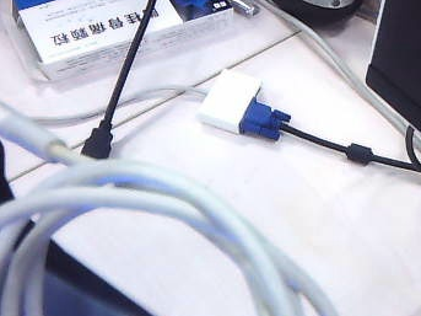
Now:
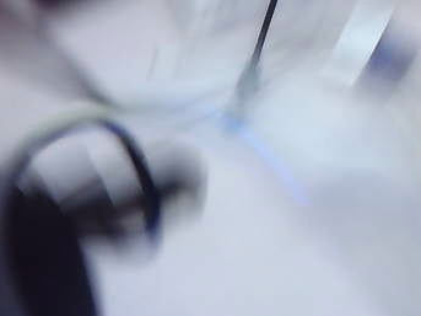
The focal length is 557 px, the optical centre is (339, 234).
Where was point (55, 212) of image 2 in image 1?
out of view
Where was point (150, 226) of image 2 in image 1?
moved
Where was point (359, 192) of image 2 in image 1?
hidden
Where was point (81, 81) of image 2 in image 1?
out of view
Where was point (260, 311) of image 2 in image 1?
out of view
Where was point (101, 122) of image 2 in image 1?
out of view
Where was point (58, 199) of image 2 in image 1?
moved
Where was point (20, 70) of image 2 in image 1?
out of view
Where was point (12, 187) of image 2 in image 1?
moved
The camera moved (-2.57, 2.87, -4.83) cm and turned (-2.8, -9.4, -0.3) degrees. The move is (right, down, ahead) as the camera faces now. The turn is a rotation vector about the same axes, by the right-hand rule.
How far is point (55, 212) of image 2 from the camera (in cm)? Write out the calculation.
In image 1: out of view, so can't triangulate
Depth ≈ 14.7 cm
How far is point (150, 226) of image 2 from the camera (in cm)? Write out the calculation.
In image 1: it moved, so can't triangulate
Depth ≈ 18.7 cm
